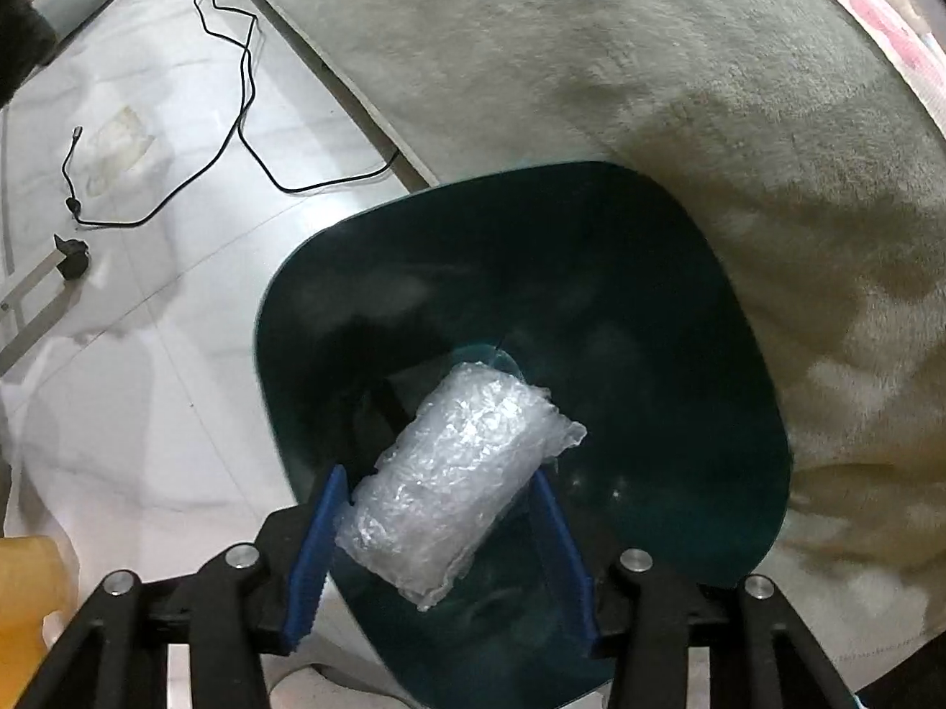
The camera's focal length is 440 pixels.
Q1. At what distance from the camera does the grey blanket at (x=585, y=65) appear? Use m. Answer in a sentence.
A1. In camera coordinates, the grey blanket at (x=585, y=65) has a depth of 0.171 m.

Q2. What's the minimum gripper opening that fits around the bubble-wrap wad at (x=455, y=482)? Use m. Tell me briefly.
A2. Width-wise, the bubble-wrap wad at (x=455, y=482) comes in at 0.035 m.

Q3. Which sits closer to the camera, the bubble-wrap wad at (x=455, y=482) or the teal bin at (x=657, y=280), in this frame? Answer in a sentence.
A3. In the depth comparison of the bubble-wrap wad at (x=455, y=482) and the teal bin at (x=657, y=280), the closer one is the bubble-wrap wad.

